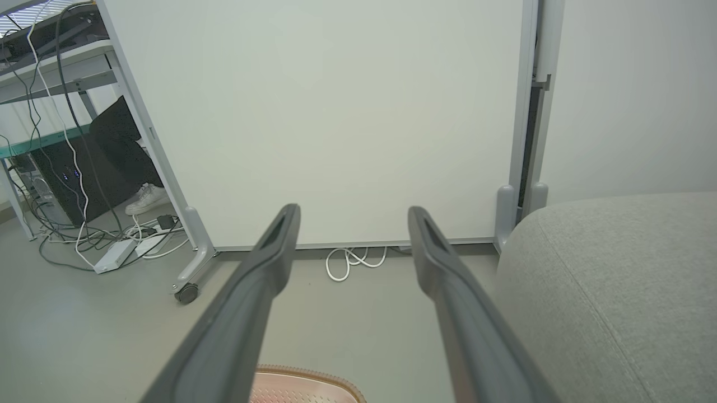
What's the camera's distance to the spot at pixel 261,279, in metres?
Looks like 0.075 m.
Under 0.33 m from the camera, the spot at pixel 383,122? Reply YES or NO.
NO.
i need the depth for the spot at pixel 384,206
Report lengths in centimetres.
Around 78.8 cm.
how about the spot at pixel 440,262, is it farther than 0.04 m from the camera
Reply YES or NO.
YES.
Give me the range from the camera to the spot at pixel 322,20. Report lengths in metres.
Looks like 0.593 m.
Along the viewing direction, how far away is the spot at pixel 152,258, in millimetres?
Maybe 1119 mm.
